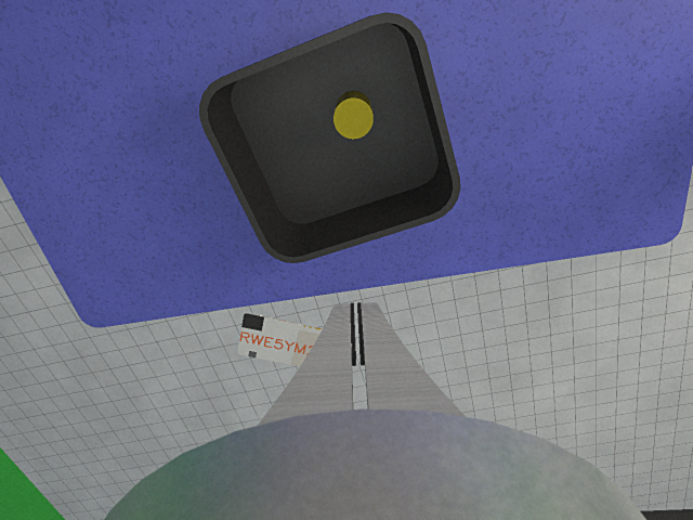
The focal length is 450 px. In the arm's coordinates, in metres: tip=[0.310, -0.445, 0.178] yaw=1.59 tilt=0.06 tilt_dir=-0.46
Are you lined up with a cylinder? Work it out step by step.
Cylinder: pixel (353, 115)
Going straight down, the gripper lands at: (355, 139)
Gap right in the picture ≈ -0.001 m
Gap up in the picture ≈ 0.025 m
Picture right, in the arm's axes = (cos(yaw), sin(yaw)) = (cos(1.59), sin(1.59)) = (-0.019, 1.000)
Picture up, in the arm's axes = (-sin(yaw), cos(yaw)) = (-1.000, -0.019)
Move = gap right × picture right + gap up × picture up = -0.001 × (-0.019, 1.000) + 0.025 × (-1.000, -0.019) = (-0.025, -0.001) m
Goal = tip + move = (0.310, -0.445) + (-0.025, -0.001) = (0.285, -0.446) m
Distance to move = √((-0.025)² + (-0.001)²) = 0.025 m
Lined up (within 0.02 m)? 0.025 ≥ 0.02, so no
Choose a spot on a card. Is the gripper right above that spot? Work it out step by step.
Card: pixel (276, 339)
Going straight down, the gripper lands at: (355, 139)
Gap right in the picture ≈ -0.087 m
Gap up in the picture ≈ -0.200 m
Picture right, in the arm's axes = (cos(yaw), sin(yaw)) = (cos(1.59), sin(1.59)) = (-0.019, 1.000)
Picture up, in the arm's axes = (-sin(yaw), cos(yaw)) = (-1.000, -0.019)
Move = gap right × picture right + gap up × picture up = -0.087 × (-0.019, 1.000) + (-0.200) × (-1.000, -0.019) = (0.202, -0.083) m
Goal = tip + move = (0.310, -0.445) + (0.202, -0.083) = (0.512, -0.528) m
Distance to move = √(0.202² + (-0.083)²) = 0.218 m
Lined up (within 0.02 m)? 0.218 ≥ 0.02, so no
